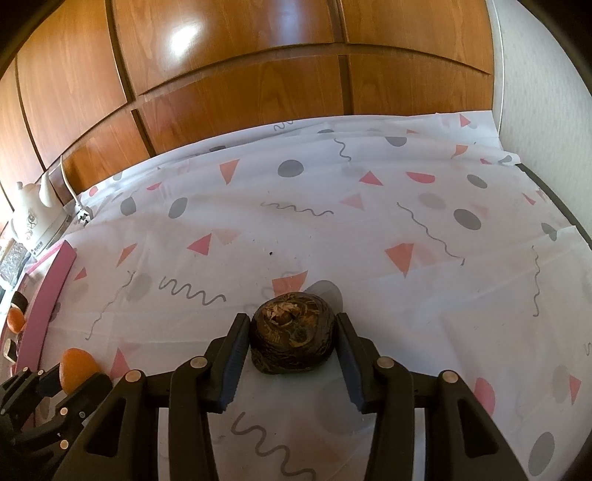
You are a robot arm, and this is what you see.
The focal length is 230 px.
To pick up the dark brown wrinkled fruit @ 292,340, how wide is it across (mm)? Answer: Somewhere near 41 millimetres.
